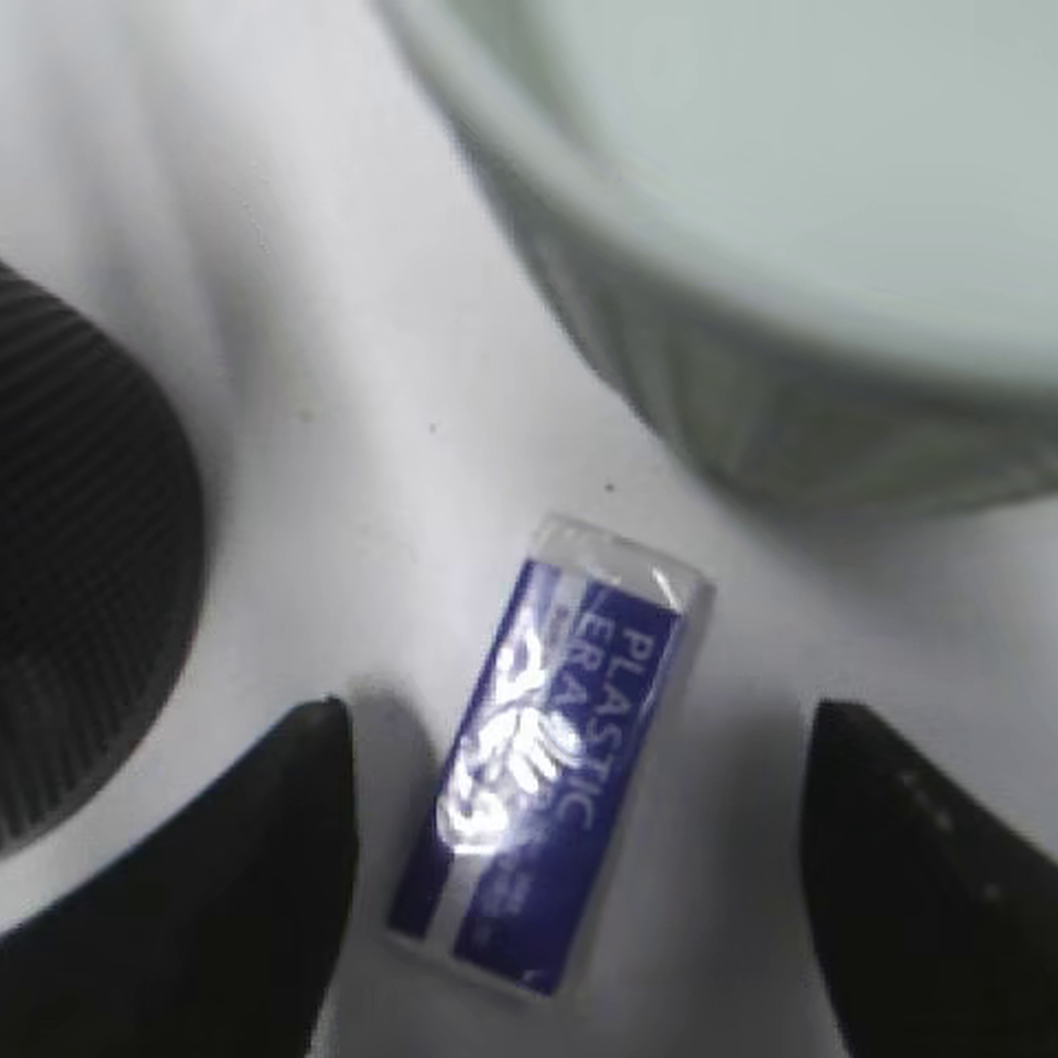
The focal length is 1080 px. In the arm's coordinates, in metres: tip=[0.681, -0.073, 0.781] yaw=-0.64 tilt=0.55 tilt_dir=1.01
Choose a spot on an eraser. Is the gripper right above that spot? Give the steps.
Eraser: pixel (552, 790)
Where the gripper would land: (572, 771)
Offset right in the image: about -0.002 m
Offset up in the image: about -0.002 m
Image right, in the arm's axes = (cos(yaw), sin(yaw)) = (cos(-0.64), sin(-0.64)) = (0.802, -0.597)
Image up, in the arm's axes = (-sin(yaw), cos(yaw)) = (0.597, 0.802)
Move = offset right * image right + offset up * image up = -0.002 * (0.802, -0.597) + (-0.002) * (0.597, 0.802) = (-0.003, 0.000) m
New position = tip + move = (0.681, -0.073) + (-0.003, 0.000) = (0.678, -0.073) m
Distance to move = sqrt((-0.003)^2 + 0.000^2) = 0.003 m
Lined up (within 0.02 m)? 0.003 < 0.02, so yes
